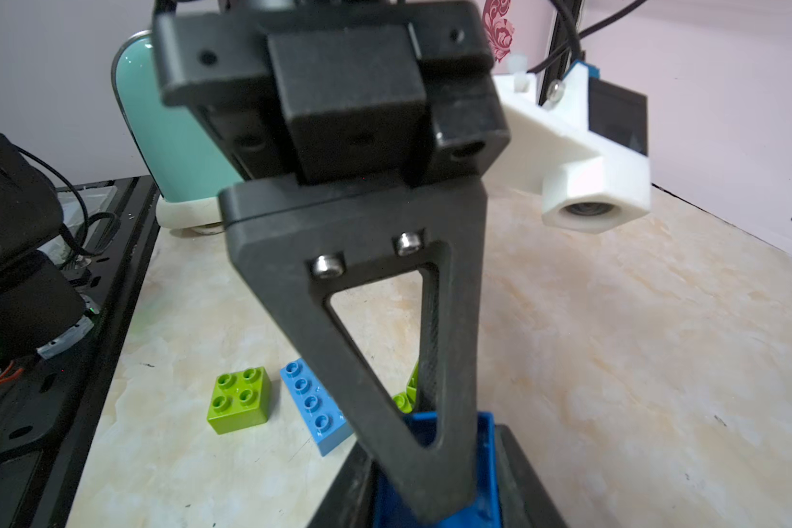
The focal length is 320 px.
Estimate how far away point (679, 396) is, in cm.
25.5
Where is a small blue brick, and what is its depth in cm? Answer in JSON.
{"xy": [321, 414], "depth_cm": 21.1}
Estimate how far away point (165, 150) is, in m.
0.344
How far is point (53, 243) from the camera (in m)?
0.339
